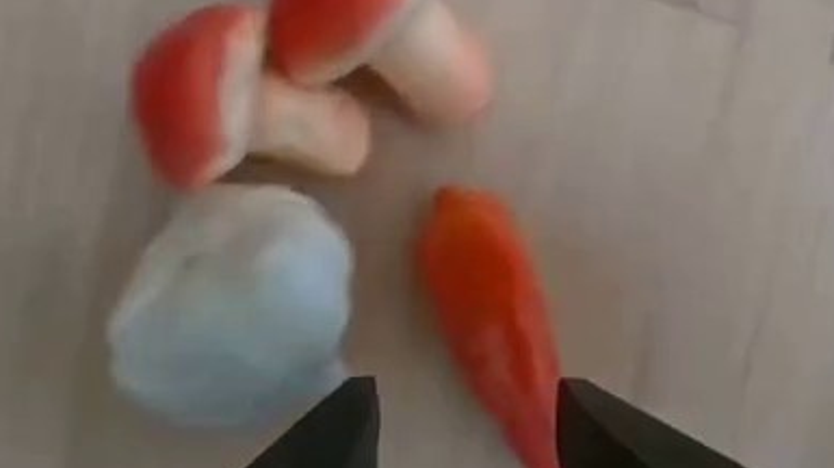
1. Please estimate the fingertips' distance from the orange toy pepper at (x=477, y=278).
2.0 centimetres
